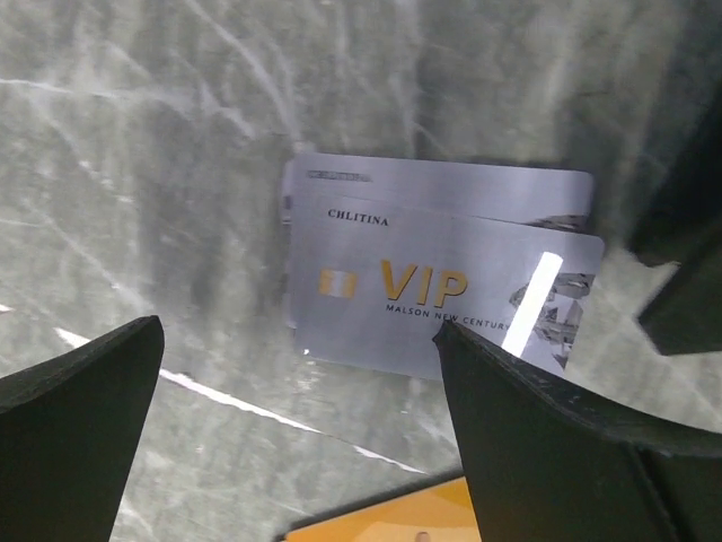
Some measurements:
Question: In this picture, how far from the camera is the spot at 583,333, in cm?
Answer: It's 16.0 cm away.

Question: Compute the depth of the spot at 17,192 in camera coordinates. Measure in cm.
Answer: I'd estimate 15.2 cm.

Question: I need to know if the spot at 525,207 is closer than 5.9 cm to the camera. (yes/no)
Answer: no

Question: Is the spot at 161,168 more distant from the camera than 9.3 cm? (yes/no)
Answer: yes

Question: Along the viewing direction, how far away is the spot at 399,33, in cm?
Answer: Its depth is about 13.7 cm.

